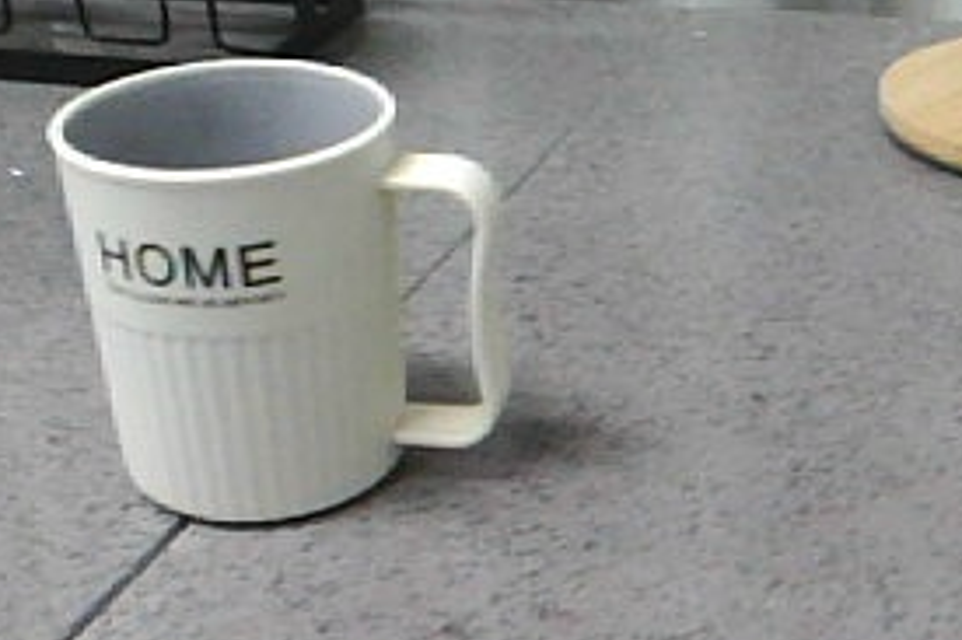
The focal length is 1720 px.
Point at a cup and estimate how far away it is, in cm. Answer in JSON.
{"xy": [229, 187], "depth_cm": 37.9}
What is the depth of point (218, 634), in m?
0.40
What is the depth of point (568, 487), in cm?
44.5
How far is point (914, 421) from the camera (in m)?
0.47
